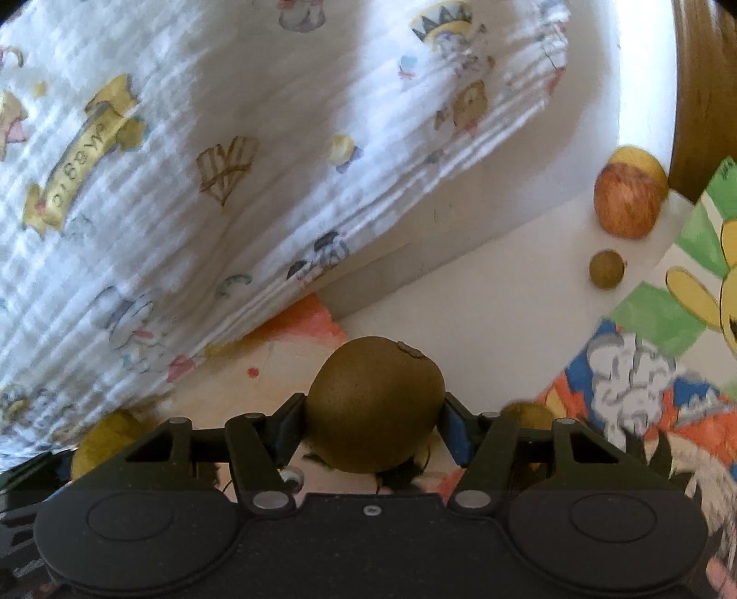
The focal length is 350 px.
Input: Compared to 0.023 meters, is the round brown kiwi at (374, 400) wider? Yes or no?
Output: yes
